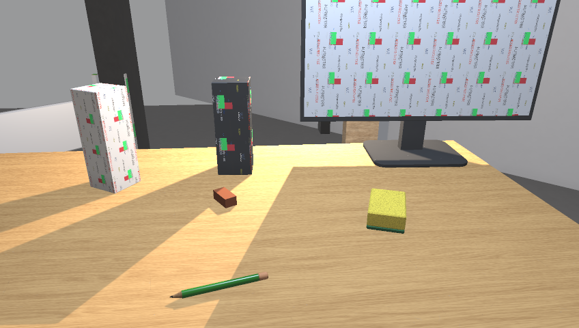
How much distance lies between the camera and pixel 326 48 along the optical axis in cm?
85.8

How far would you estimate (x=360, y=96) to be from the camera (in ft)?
2.960

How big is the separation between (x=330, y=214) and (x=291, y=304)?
233 mm

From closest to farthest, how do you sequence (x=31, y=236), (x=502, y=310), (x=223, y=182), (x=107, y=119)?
(x=502, y=310) → (x=31, y=236) → (x=107, y=119) → (x=223, y=182)

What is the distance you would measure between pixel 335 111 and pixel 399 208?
34.2cm

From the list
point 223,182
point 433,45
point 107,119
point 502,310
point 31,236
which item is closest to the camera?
point 502,310

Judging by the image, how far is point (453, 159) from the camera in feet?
2.977

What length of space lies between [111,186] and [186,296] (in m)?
0.368

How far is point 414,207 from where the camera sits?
0.713 m

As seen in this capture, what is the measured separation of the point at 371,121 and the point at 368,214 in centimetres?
225.4

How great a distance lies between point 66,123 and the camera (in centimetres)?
160.7

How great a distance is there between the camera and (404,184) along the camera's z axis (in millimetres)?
803

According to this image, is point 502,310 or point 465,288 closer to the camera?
point 502,310

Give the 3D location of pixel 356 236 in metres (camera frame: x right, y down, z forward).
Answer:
(0.108, 0.116, 0.624)

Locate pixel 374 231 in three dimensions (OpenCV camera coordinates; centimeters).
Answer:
(14.0, 11.0, 63.8)

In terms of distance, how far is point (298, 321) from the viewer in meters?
0.456

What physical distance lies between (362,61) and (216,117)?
34.8 cm

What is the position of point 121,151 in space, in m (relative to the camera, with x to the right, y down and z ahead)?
(-0.328, -0.025, 0.756)

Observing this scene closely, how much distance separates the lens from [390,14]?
836mm

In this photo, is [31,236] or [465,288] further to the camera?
[31,236]

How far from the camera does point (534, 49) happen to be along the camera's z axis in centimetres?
87.4

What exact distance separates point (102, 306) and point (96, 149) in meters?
0.358
